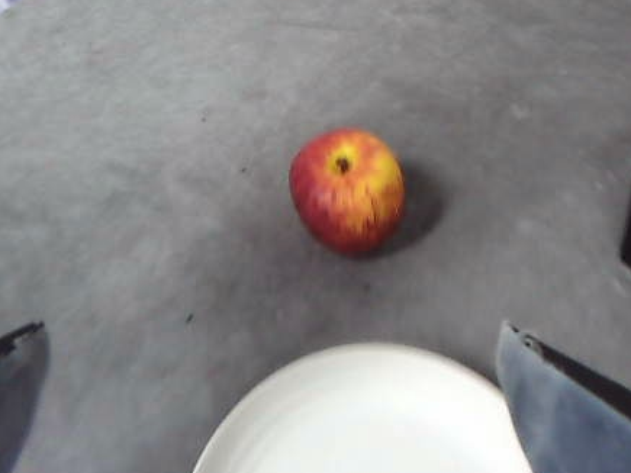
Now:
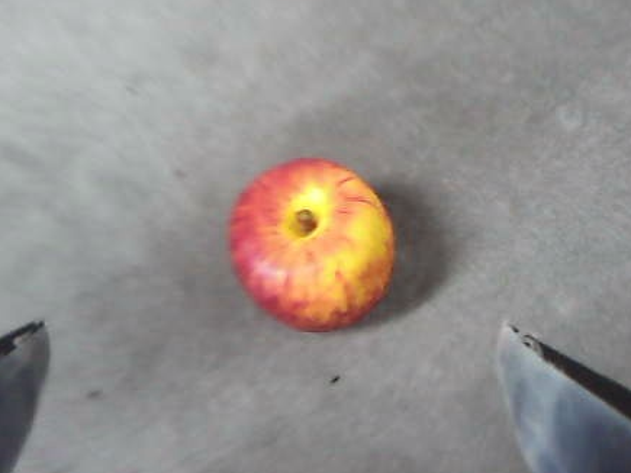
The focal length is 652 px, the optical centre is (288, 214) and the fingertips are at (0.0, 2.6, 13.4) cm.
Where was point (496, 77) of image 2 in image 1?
[467, 90]
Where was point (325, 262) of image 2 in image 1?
[358, 183]
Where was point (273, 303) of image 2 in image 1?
[324, 216]
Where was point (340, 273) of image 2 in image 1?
[368, 190]
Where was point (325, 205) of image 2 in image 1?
[355, 153]
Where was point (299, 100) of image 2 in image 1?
[328, 115]
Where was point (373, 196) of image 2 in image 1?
[388, 148]
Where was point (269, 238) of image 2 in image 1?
[318, 174]
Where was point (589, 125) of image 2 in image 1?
[533, 114]
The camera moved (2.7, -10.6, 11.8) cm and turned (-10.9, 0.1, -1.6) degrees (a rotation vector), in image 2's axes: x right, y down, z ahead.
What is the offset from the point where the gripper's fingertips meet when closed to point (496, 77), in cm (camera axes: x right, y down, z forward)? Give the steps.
Match in image 1: (467, 90)
Lens distortion: small
Corrected for the turn = (467, 90) rotated by (10.9, -0.1, 1.6) degrees = (481, -39)
Shift in y = -39 - 77 = -116 px
Pixels from centre = -39 - 214 = -253 px
Depth = (focal length · move down - pixels from centre · move ahead) / shift = (652 · (-10.6) - (-253) · 11.8) / (-116) = (-6911.2 - (-2985.4)) / (-116) = -3925.8 / (-116) = 33.8 cm
Right of the camera = (x - centre x) · depth / focal length = (496 - 288) · 33.8 / 652 = 10.8 cm
Down from the camera = (y - centre y) · depth / focal length = (77 - 214) · 33.8 / 652 = -7.1 cm
From the fingertips = (right, down, depth) - fingertips = (10.8, -7.1, 33.8) - (0.0, 2.6, 13.4) = (10.8, -9.7, 20.4) cm
Between the fingers? no
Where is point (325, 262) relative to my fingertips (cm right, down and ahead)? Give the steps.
Match in image 1: (358, 183)
Lens distortion: small
Corrected for the turn = (358, 183) rotated by (10.9, -0.1, 1.6) degrees = (361, 58)
Shift in y = 58 - 262 = -204 px
Pixels from centre = 58 - 214 = -156 px
Depth = (focal length · move down - pixels from centre · move ahead) / shift = (652 · (-10.6) - (-156) · 11.8) / (-204) = (-6911.2 - (-1840.8)) / (-204) = -5070.4 / (-204) = 24.9 cm
Right of the camera = (x - centre x) · depth / focal length = (325 - 288) · 24.9 / 652 = 1.4 cm
Down from the camera = (y - centre y) · depth / focal length = (262 - 214) · 24.9 / 652 = 1.8 cm
From the fingertips = (right, down, depth) - fingertips = (1.4, 1.8, 24.9) - (0.0, 2.6, 13.4) = (1.4, -0.8, 11.5) cm
Between the fingers? no
